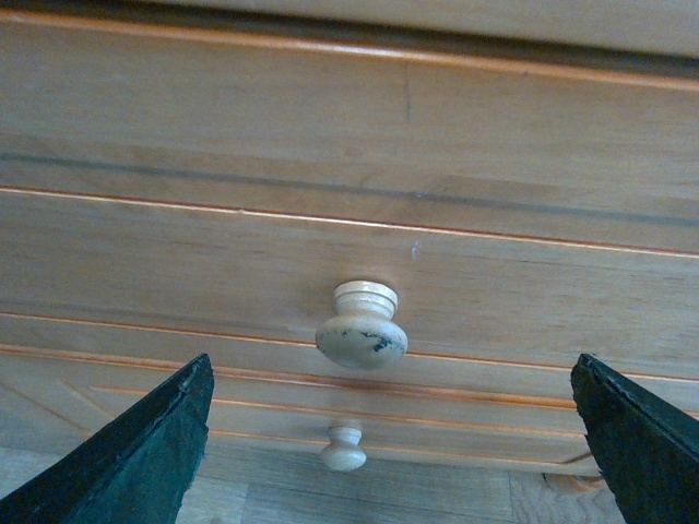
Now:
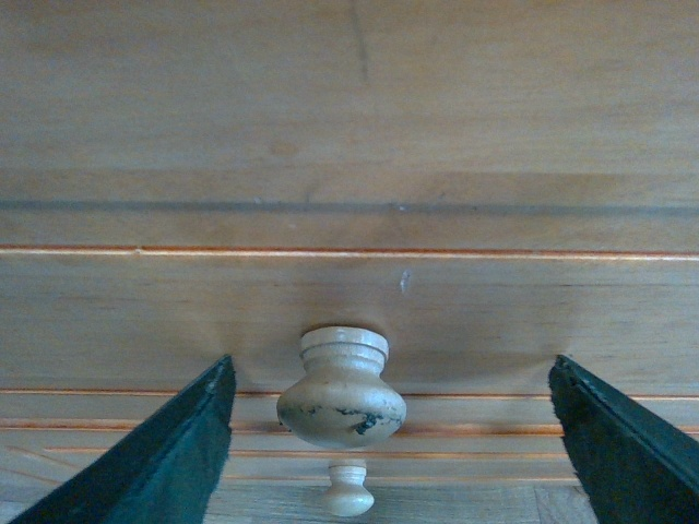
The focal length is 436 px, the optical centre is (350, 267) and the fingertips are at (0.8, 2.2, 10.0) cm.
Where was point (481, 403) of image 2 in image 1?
[462, 365]
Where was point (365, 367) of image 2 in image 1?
[381, 311]
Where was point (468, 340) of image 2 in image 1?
[455, 301]
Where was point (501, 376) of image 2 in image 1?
[479, 338]
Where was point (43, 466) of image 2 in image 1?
[81, 408]
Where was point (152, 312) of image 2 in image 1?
[234, 255]
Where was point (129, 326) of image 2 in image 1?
[213, 270]
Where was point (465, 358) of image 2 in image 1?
[452, 318]
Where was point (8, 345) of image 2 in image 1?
[115, 279]
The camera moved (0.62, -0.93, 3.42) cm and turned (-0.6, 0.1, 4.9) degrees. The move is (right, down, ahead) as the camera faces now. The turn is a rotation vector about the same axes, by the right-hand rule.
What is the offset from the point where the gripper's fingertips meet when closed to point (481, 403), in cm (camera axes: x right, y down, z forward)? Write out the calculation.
Same point in image 1: (462, 365)
Lens distortion: small
With the camera's turn undone = (462, 365) rotated by (0.6, -0.1, -4.9) degrees = (469, 350)
Disparity in y = 350 - 403 = -53 px
Pixels from centre = 350 - 267 = 83 px
Depth = (focal length * move down - pixels from centre * move ahead) / disparity = (436 * (-0.93) - 83 * 3.42) / (-53) = (-405.48 - 283.86) / (-53) = -689.34 / (-53) = 13.0 cm
Right of the camera = (x - centre x) * depth / focal length = (481 - 350) * 13.0 / 436 = 3.9 cm
Down from the camera = (y - centre y) * depth / focal length = (403 - 267) * 13.0 / 436 = 4.1 cm
Offset = (right, down, depth) - fingertips = (3.9, 4.1, 13.0) - (0.8, 2.2, 10.0) = (3.1, 1.9, 3.0) cm
Between the fingers? no
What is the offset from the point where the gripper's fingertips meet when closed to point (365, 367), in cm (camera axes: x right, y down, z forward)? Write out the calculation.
Same point in image 1: (381, 311)
Lens distortion: small
With the camera's turn undone = (381, 311) rotated by (0.6, -0.1, -4.9) degrees = (384, 304)
Disparity in y = 304 - 367 = -63 px
Pixels from centre = 304 - 267 = 37 px
Depth = (focal length * move down - pixels from centre * move ahead) / disparity = (436 * (-0.93) - 37 * 3.42) / (-63) = (-405.48 - 126.54) / (-63) = -532.02 / (-63) = 8.4 cm
Right of the camera = (x - centre x) * depth / focal length = (365 - 350) * 8.4 / 436 = 0.3 cm
Down from the camera = (y - centre y) * depth / focal length = (367 - 267) * 8.4 / 436 = 1.9 cm
Offset = (right, down, depth) - fingertips = (0.3, 1.9, 8.4) - (0.8, 2.2, 10.0) = (-0.5, -0.3, -1.6) cm
Between the fingers? maybe
